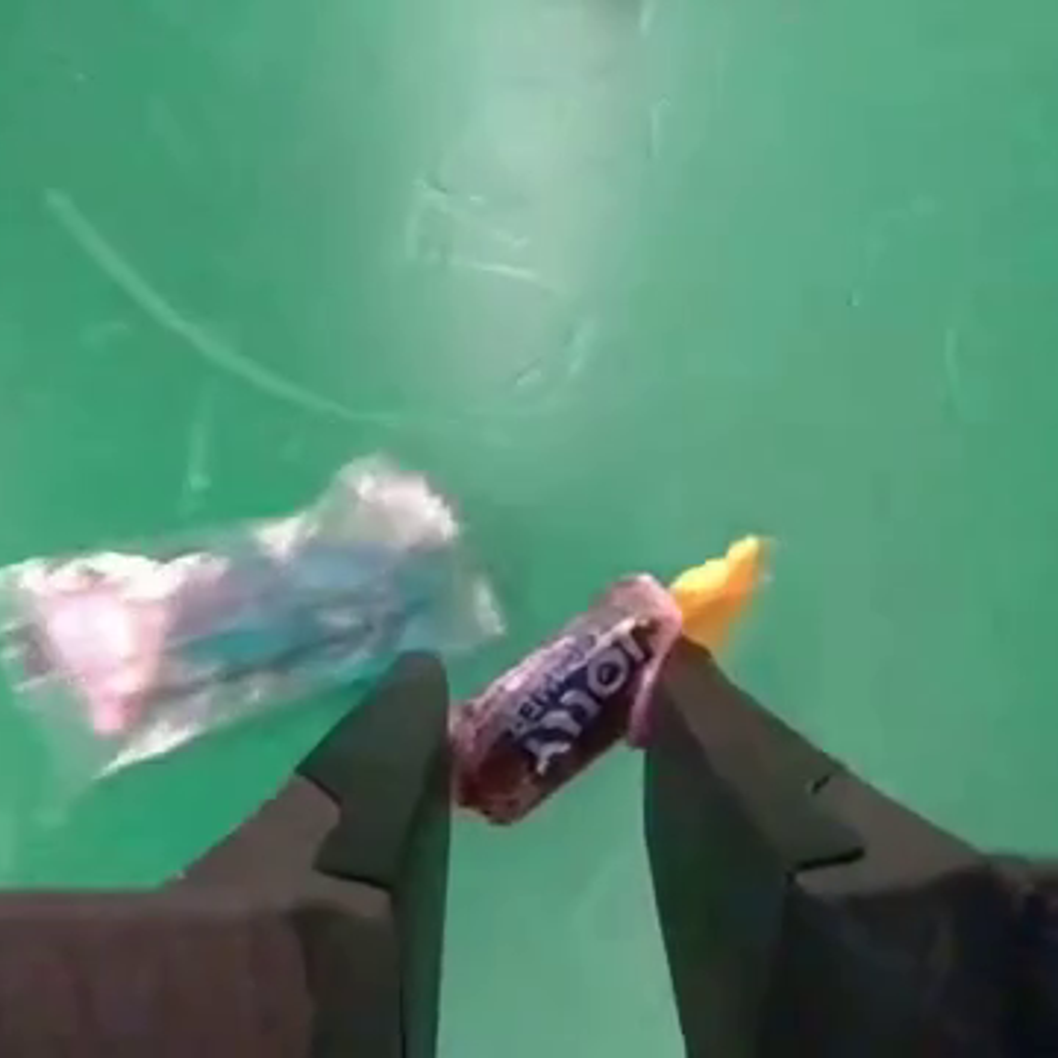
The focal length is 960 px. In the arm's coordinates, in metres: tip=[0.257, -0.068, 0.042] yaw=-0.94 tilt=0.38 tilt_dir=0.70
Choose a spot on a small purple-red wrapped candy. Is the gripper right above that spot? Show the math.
Small purple-red wrapped candy: at (556, 706)
Going straight down, the gripper lands at: (540, 703)
Offset right in the picture ≈ 0.001 m
Offset up in the picture ≈ 0.001 m
Picture right, in the arm's axes = (cos(yaw), sin(yaw)) = (cos(-0.94), sin(-0.94)) = (0.590, -0.808)
Picture up, in the arm's axes = (-sin(yaw), cos(yaw)) = (0.808, 0.590)
Move = offset right × picture right + offset up × picture up = 0.001 × (0.590, -0.808) + 0.001 × (0.808, 0.590) = (0.001, 0.000) m
Target = tip + move = (0.257, -0.068) + (0.001, 0.000) = (0.258, -0.068) m
Distance to move = √(0.001² + 0.000²) = 0.001 m
Lined up (within 0.02 m)? 0.001 < 0.02, so yes
